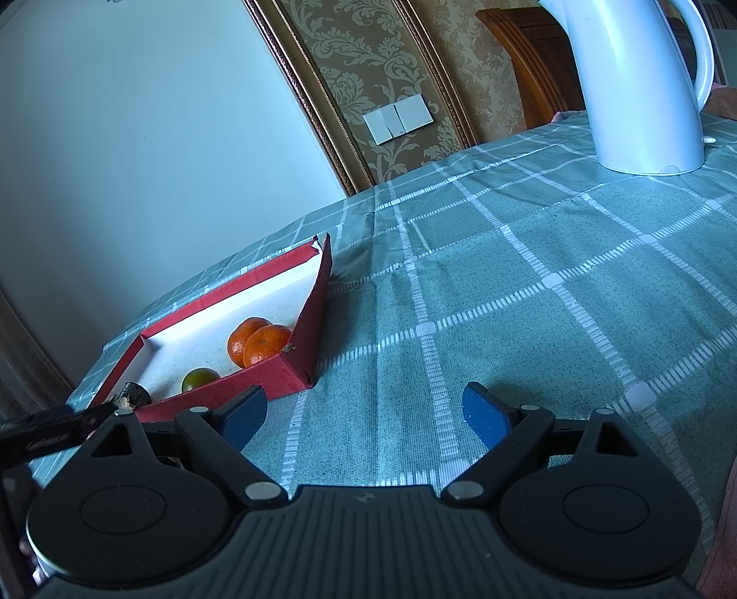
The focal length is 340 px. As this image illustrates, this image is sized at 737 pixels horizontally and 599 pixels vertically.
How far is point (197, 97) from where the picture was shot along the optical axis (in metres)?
0.716

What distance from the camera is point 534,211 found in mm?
285

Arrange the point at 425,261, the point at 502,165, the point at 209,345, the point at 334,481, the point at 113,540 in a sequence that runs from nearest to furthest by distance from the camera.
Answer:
the point at 113,540, the point at 334,481, the point at 425,261, the point at 209,345, the point at 502,165

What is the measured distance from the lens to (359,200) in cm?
59.0

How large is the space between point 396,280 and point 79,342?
1188mm

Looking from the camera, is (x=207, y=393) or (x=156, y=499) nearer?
(x=156, y=499)

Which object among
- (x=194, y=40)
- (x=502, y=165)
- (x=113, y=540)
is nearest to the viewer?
(x=113, y=540)

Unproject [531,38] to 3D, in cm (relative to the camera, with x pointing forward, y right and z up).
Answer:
(71.0, 50.5, 81.7)

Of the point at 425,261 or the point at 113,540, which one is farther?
the point at 425,261

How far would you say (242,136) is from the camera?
2.603 feet

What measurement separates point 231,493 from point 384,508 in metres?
0.030

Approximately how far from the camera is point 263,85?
29.31 inches

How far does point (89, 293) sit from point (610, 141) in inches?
50.77

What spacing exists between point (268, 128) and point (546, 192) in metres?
0.755

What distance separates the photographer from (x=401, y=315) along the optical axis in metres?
0.244

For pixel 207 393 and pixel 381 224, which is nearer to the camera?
pixel 207 393

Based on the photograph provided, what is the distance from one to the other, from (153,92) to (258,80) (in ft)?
1.007

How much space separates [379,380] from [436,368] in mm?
34

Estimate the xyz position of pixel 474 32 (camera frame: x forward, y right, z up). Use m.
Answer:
(0.764, 0.336, 0.845)

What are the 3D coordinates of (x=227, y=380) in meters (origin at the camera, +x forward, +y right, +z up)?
(0.215, -0.092, -0.049)

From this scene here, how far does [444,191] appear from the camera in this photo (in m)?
0.431

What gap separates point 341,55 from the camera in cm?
69.7

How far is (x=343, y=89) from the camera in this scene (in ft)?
2.414
